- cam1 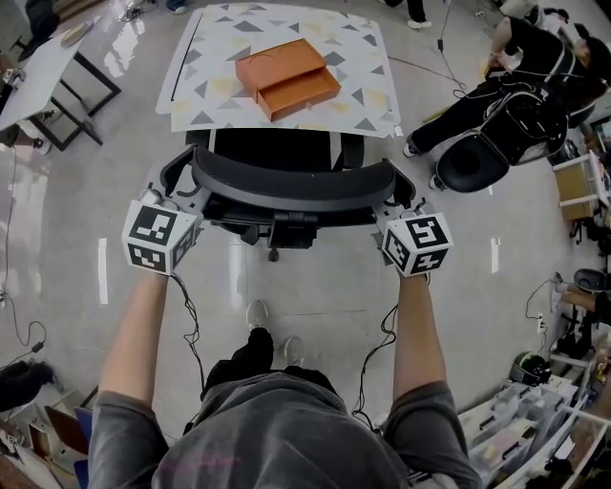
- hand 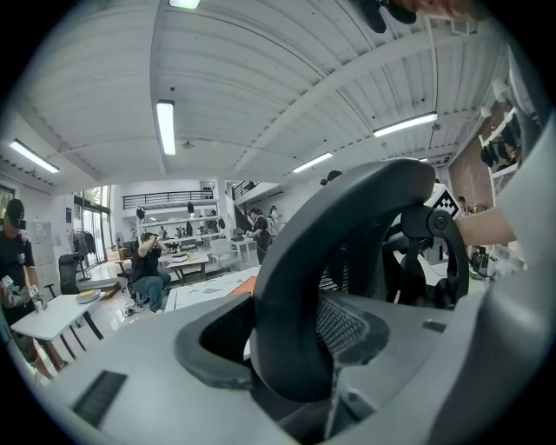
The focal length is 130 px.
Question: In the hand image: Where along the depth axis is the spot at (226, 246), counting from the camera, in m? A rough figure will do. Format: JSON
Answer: {"value_m": 2.9}

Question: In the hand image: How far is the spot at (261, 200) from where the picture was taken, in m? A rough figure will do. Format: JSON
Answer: {"value_m": 5.4}

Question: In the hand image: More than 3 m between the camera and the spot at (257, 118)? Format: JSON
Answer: {"value": false}

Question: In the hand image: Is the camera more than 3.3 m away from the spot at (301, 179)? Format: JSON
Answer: {"value": true}

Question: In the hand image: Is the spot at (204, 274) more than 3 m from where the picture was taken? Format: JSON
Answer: {"value": false}

